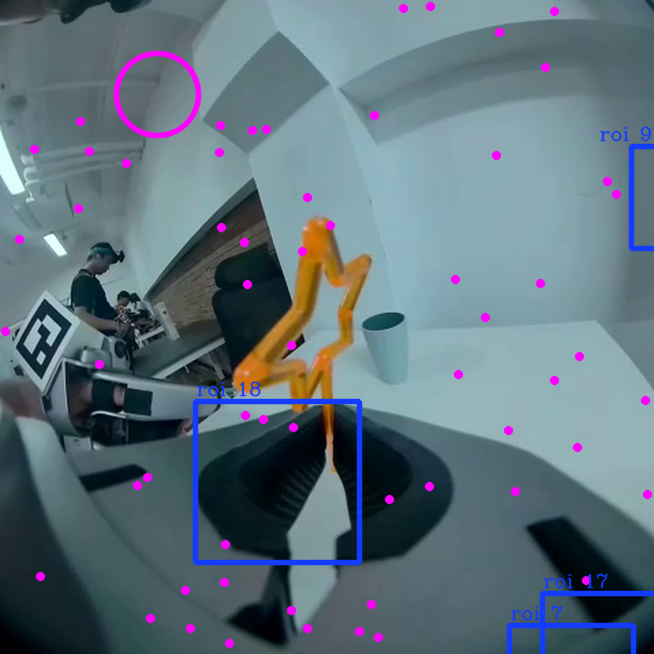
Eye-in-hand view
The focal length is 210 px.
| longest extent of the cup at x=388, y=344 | 130 millimeters |
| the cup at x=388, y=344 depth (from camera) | 325 millimeters |
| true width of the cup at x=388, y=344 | 65 millimeters |
